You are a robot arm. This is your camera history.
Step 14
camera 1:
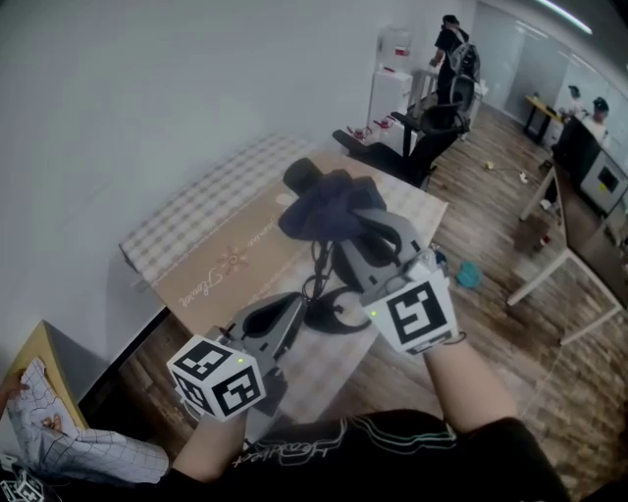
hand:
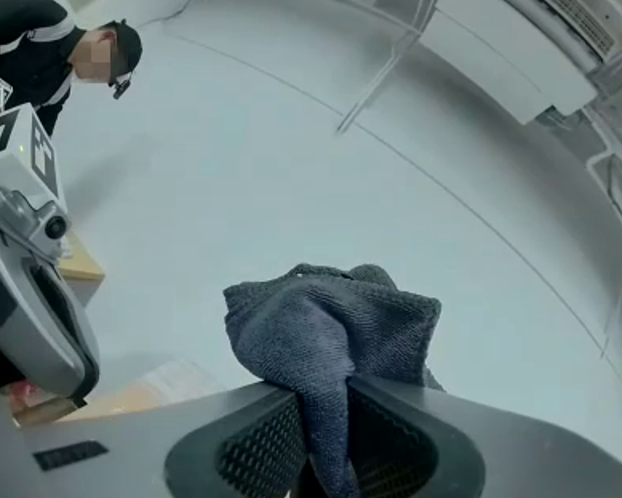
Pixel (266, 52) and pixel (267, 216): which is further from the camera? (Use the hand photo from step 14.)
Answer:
pixel (266, 52)
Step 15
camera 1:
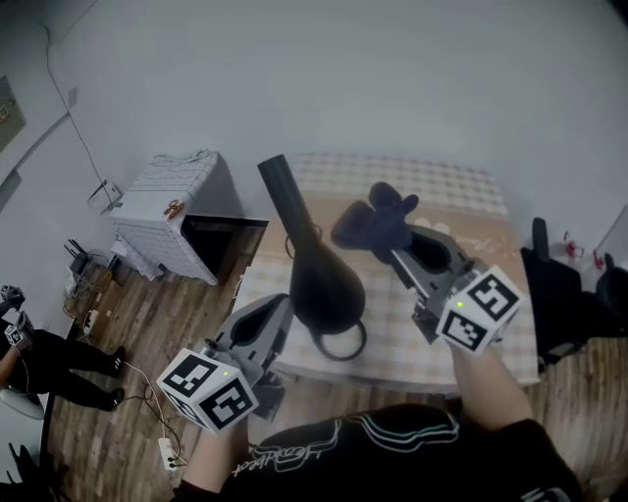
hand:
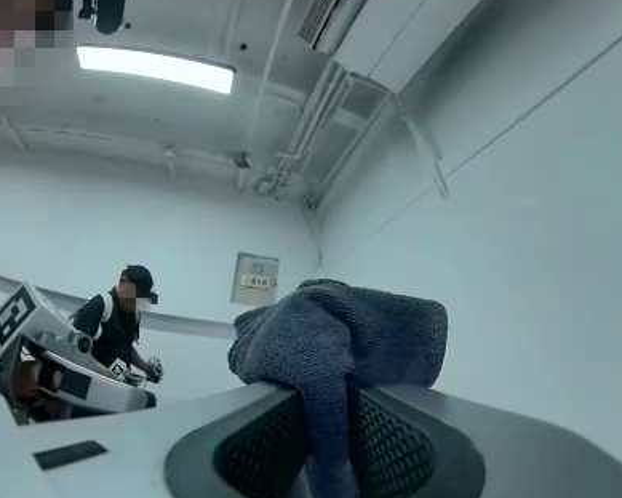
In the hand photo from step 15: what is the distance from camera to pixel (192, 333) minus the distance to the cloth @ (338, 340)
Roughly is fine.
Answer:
2085 millimetres
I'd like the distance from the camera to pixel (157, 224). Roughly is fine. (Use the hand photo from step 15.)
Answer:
2373 millimetres
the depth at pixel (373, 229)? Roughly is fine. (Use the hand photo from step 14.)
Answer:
1130 millimetres
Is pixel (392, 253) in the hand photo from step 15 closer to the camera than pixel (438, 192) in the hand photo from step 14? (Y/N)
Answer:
N
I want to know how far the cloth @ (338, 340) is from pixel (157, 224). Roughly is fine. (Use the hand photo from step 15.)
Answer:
2836 millimetres
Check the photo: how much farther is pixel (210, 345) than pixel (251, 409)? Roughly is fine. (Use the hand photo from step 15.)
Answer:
2126 millimetres
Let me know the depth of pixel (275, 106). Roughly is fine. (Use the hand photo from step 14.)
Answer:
1239 millimetres
